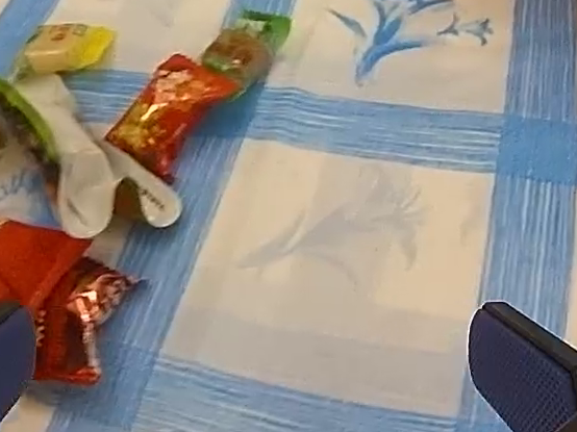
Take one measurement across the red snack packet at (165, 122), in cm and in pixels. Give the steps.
True size ≈ 4.4 cm
Edge pixels: (137, 160), (207, 68)
Size in pixels = √((207 - 137)² + (160 - 68)²) = 116 px
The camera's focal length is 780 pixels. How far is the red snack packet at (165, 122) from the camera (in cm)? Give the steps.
Depth = focal length × true size / size in pixels = 780 × 4.4 / 116 = 29.6 cm
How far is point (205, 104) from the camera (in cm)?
28.4
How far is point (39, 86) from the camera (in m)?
0.288
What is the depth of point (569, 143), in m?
0.255
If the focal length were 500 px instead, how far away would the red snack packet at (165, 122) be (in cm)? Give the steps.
Depth = focal length × true size / size in pixels = 500 × 4.4 / 116 = 19.0 cm
